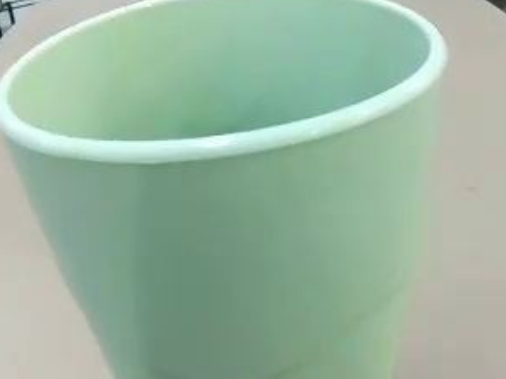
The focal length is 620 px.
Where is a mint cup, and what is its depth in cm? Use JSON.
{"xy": [206, 177], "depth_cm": 8.5}
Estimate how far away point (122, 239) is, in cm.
9.4
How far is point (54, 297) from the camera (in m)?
0.30
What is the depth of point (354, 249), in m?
0.10
